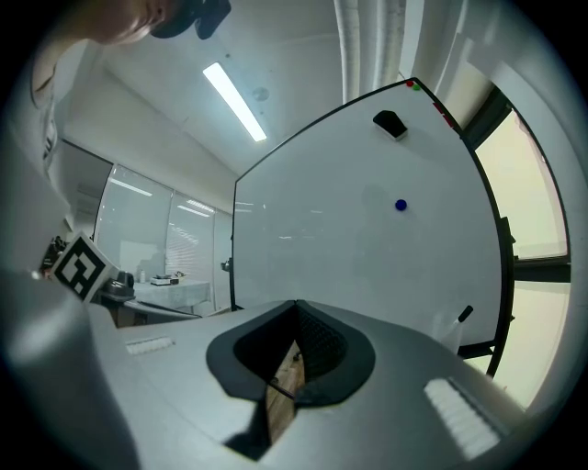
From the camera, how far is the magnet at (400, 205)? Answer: Around 0.32 m
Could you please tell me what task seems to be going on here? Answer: Possibly something at a whiteboard
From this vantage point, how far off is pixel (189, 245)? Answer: Around 2.26 m
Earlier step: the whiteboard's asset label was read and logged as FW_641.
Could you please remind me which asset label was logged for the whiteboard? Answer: FW_641
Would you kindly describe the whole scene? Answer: A fisheye view looks past a dark gripper toward a large whiteboard in a bright indoor room. The board has a black object near its top, a blue round piece and a few small coloured pieces at an upper corner. There are windows on the right, a covered table and glass panels on the left, and part of a person at the top left.
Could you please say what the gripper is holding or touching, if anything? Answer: It doesn't appear to be holding anything
